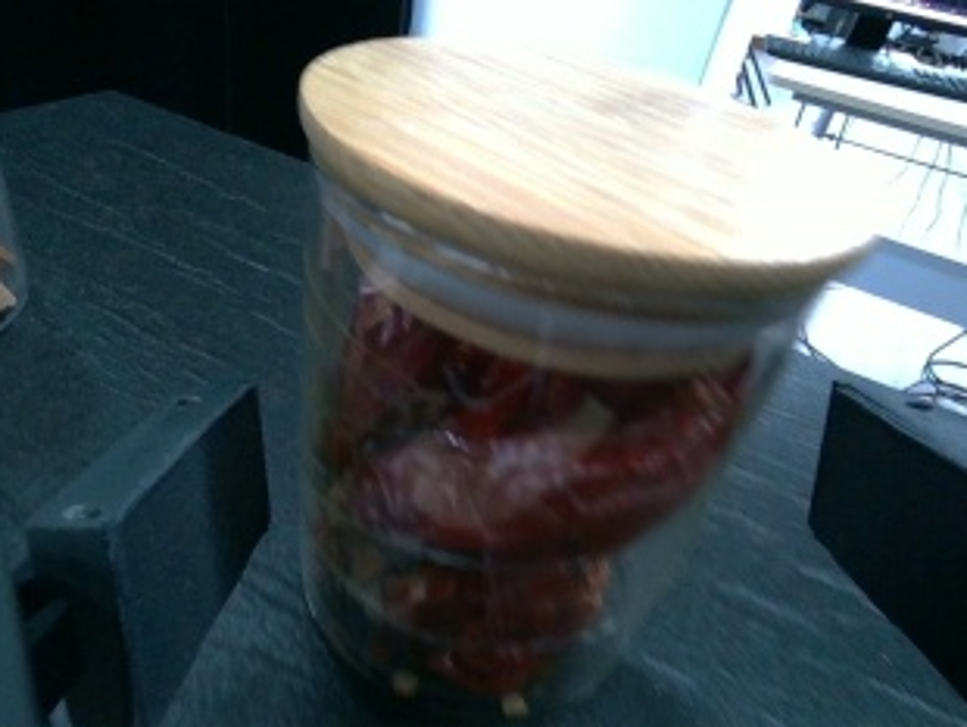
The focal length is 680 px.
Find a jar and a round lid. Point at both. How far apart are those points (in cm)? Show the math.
Jar: at (587, 235), depth ≈ 5.7 cm
Round lid: at (634, 191), depth ≈ 6.6 cm
Difference across the image ≈ 0.9 cm
Depth difference = 6.6 − 5.7 = 0.9 cm
Total distance = √(difference across the image² + depth difference²) = √(0.9² + 0.9²) = 1.3 cm
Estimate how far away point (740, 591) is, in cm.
13.4
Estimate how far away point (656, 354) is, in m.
0.07
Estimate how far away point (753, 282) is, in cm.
6.0
